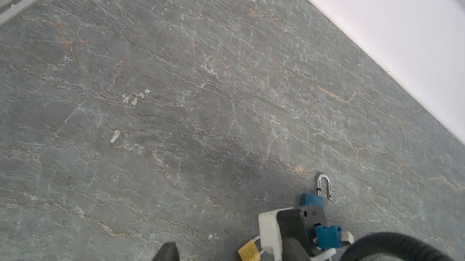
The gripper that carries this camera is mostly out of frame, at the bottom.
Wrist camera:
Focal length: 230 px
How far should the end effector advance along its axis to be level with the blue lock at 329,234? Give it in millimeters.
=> Roughly 62 mm ahead of the tips.
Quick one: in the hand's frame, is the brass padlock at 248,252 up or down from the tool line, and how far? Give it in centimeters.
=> Shift 16.9 cm down.
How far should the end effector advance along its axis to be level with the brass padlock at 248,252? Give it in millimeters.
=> Roughly 125 mm ahead of the tips.
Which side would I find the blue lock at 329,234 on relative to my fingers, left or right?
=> Right, no doubt.
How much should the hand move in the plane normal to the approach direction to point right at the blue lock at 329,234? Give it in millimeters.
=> You'd move 82 mm to the right and 63 mm down.
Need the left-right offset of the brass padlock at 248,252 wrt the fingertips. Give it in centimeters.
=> About 2.9 cm to the right.
